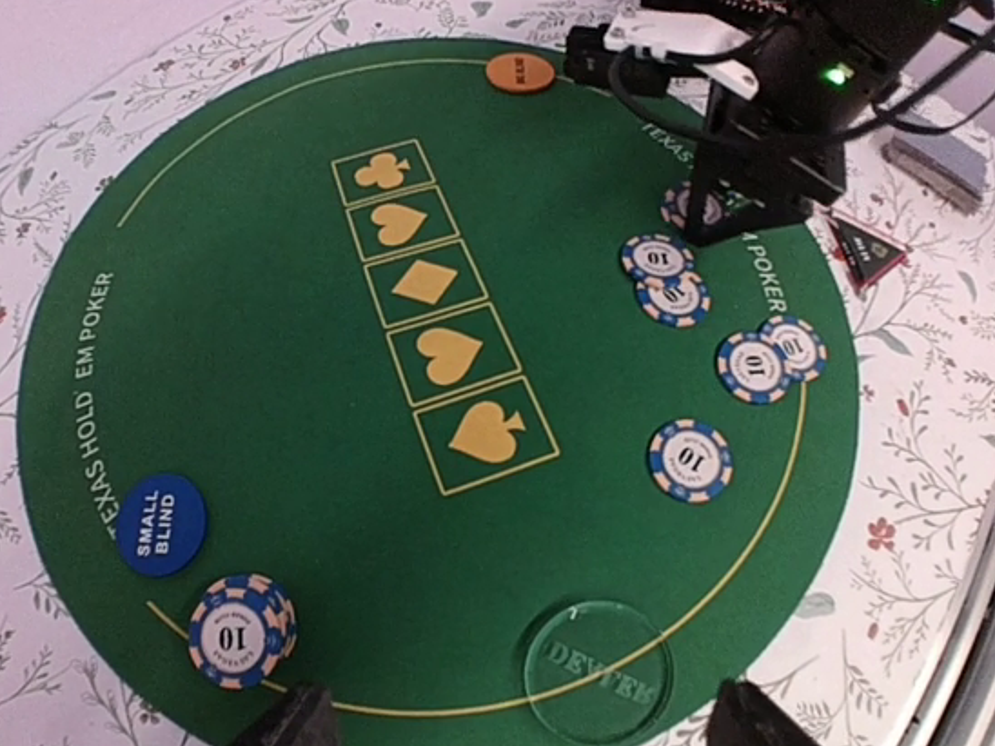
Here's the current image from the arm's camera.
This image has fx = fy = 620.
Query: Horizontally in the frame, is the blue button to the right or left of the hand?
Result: Left
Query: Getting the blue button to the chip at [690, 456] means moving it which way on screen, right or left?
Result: Right
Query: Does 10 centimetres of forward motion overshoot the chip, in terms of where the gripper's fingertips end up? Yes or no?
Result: No
